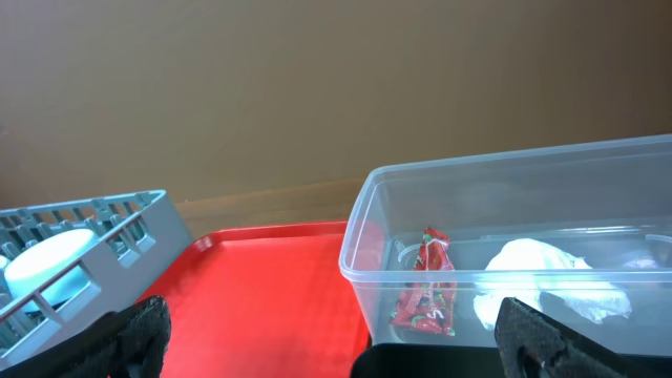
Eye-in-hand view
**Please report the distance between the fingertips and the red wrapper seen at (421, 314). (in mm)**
174

